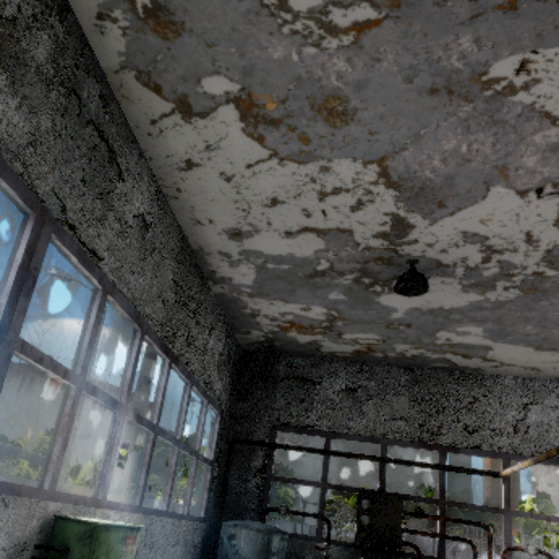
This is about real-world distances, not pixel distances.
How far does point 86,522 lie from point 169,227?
4323 mm

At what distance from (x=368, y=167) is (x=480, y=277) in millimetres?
3234

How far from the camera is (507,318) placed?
9.79 m

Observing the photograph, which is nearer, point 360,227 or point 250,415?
point 360,227

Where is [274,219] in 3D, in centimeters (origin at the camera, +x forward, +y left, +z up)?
(776, 11, 85)

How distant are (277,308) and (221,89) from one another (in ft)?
18.6

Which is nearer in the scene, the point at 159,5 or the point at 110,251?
the point at 159,5

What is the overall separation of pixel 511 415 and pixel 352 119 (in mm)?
9106

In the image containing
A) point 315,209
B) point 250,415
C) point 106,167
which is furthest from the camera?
point 250,415

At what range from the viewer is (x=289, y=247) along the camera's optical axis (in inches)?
331

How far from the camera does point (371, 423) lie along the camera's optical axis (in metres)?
12.3

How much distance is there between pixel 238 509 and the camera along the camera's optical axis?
11.6 m

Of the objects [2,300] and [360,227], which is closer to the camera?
[2,300]

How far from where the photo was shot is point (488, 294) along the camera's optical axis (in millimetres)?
9054

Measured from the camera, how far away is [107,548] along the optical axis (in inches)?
199

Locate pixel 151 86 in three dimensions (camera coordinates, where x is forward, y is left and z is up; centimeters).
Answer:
(572, 141, 206)

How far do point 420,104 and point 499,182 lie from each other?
1.62 metres

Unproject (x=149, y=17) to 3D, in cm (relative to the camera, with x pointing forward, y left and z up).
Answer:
(498, 123, 242)

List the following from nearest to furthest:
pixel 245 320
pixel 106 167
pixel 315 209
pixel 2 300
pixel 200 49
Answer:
1. pixel 2 300
2. pixel 200 49
3. pixel 106 167
4. pixel 315 209
5. pixel 245 320

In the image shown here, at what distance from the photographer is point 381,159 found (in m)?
6.39

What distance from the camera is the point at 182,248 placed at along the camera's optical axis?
27.4 ft

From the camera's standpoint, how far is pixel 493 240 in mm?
7630

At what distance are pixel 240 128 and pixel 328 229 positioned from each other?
2271mm
